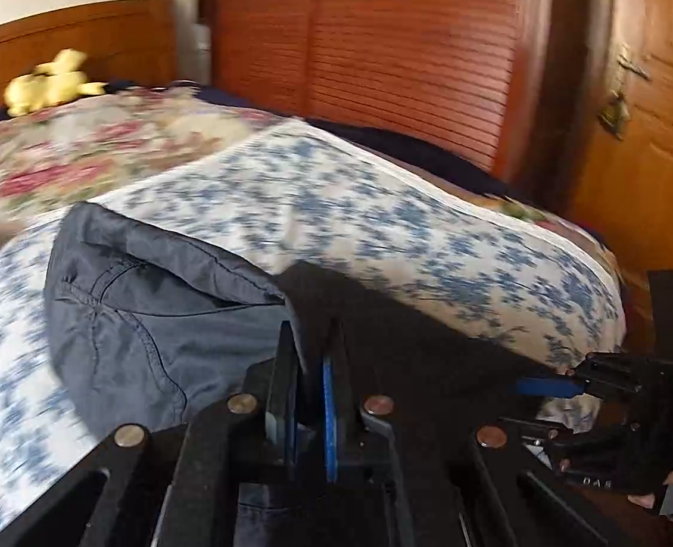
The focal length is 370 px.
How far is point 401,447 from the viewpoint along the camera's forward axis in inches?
2.57

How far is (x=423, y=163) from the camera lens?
0.713m

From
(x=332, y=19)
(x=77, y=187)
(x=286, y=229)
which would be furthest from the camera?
(x=332, y=19)

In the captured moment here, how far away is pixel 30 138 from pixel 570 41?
177.9 cm

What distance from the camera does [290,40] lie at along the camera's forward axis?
104.4 centimetres

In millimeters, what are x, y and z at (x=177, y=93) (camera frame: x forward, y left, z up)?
(1335, 686, 770)

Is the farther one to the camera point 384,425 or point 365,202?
point 365,202

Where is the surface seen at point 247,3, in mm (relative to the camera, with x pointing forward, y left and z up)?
(1121, 339, 1056)

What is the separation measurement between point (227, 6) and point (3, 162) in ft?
3.641

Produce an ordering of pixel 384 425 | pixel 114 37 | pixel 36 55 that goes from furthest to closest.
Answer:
pixel 114 37, pixel 36 55, pixel 384 425

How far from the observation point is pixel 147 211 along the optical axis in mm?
594

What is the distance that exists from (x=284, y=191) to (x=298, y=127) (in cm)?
24.8

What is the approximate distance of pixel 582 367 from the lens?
0.240 m

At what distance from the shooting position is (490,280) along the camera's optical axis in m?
0.455

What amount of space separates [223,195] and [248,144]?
20.6 cm

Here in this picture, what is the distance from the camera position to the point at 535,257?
467 mm

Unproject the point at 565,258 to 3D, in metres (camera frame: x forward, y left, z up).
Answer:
(0.464, -0.339, 0.013)

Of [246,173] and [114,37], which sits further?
[114,37]

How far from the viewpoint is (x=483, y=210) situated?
0.582 meters

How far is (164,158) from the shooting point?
2.592 ft

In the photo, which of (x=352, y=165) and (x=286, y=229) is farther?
(x=352, y=165)

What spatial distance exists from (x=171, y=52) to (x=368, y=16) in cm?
127.9

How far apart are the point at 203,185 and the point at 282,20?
2.555 ft
